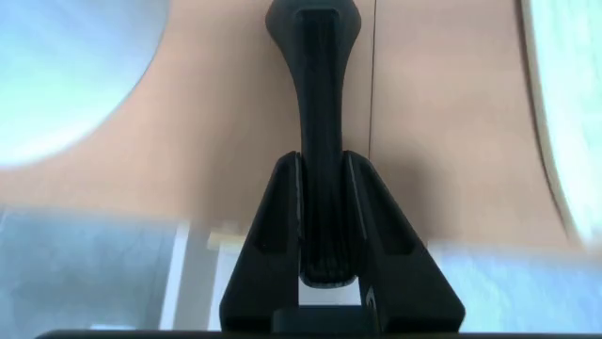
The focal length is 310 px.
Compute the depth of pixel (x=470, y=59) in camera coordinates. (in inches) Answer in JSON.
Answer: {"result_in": 7.4}
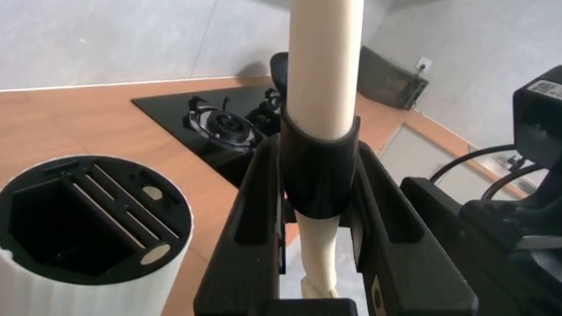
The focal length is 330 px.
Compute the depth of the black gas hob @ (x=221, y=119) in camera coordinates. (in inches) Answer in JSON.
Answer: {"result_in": 31.7}
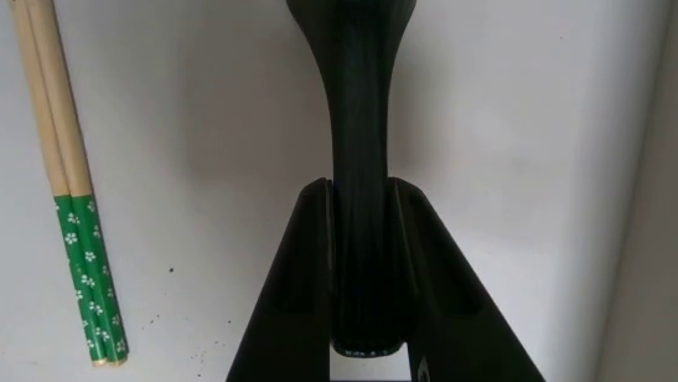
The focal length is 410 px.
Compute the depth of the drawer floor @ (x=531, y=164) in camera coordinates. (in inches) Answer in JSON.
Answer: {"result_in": 7.1}
